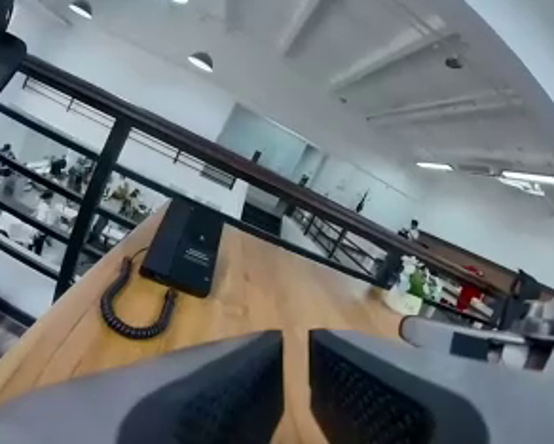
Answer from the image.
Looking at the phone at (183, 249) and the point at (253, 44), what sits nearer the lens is the phone at (183, 249).
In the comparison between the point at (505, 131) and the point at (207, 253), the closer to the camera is the point at (207, 253).
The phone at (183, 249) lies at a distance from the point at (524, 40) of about 1.82 metres.
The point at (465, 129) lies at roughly 4.19 metres from the camera.
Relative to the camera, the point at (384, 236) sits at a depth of 1.21 metres.
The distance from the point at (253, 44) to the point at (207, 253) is 5.71 metres.
